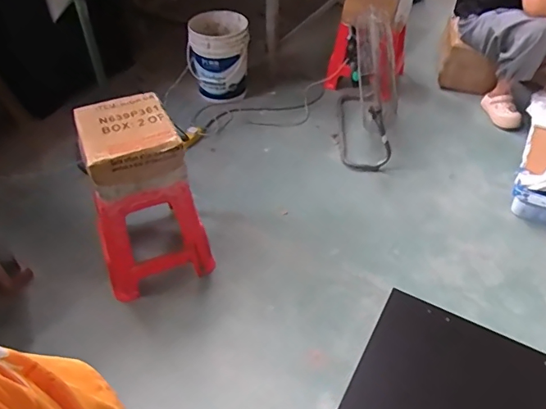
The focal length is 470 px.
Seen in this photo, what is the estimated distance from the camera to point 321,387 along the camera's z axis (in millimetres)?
1428

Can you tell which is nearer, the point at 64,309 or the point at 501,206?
the point at 64,309

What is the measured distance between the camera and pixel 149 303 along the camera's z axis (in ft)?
5.35

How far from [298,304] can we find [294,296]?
0.121 ft

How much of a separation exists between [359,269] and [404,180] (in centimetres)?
64.0

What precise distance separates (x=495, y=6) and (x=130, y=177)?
202.5 centimetres

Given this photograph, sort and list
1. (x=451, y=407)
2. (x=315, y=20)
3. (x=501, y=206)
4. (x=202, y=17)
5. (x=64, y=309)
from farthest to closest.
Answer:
(x=315, y=20) > (x=202, y=17) > (x=501, y=206) > (x=64, y=309) > (x=451, y=407)

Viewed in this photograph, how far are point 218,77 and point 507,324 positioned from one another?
170.1 centimetres

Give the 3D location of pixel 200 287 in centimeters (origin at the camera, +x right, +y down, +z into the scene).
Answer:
(-26.6, 30.3, 170.4)

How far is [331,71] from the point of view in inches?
98.17

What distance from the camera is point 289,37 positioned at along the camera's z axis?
2484 millimetres

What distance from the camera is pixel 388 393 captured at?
2.480 ft

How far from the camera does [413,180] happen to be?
7.143 feet

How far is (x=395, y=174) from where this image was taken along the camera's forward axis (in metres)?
2.19

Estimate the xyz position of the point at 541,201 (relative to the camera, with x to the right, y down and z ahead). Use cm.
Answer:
(108.4, -1.2, 194.8)

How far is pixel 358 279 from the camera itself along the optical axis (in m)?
1.67

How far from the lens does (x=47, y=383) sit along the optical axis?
302mm

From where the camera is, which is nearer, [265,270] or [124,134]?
[124,134]

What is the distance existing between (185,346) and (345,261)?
0.64 m

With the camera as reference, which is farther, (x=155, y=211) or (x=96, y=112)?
(x=155, y=211)

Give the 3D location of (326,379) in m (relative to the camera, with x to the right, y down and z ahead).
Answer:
(0.164, 0.535, 1.437)

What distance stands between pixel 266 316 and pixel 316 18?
1796mm

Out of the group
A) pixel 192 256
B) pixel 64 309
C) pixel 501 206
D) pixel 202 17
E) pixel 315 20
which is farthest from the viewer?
pixel 315 20
